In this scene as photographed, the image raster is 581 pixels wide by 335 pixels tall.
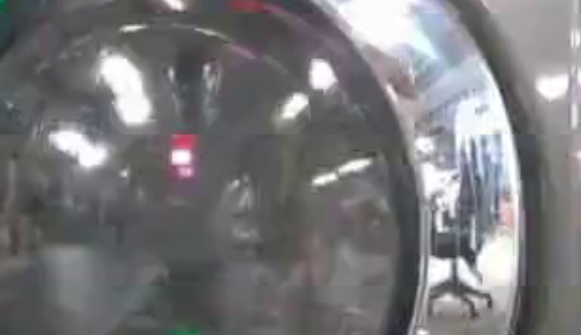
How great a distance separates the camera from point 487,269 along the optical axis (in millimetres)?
448

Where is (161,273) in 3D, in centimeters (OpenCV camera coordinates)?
(-10.4, 8.5, 49.2)

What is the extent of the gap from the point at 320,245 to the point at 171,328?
13.6cm

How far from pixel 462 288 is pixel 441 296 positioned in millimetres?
15

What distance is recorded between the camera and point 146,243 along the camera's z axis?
49.6 centimetres

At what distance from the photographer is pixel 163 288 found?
0.491 metres

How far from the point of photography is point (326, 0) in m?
0.472

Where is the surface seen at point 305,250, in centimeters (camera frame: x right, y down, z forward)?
(1.1, 6.4, 48.1)

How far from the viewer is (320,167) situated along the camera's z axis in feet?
1.604

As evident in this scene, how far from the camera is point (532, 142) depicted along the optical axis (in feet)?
1.521

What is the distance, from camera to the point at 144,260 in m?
0.496

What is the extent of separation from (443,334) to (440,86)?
176mm

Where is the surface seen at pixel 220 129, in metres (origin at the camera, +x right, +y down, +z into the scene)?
(-0.056, -0.029, 0.496)

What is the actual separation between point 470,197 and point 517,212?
35 mm

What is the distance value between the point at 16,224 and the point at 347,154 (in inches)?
11.19

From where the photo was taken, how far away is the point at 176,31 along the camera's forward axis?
0.508 meters

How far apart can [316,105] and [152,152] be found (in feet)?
0.444

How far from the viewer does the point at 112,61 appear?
1.670ft
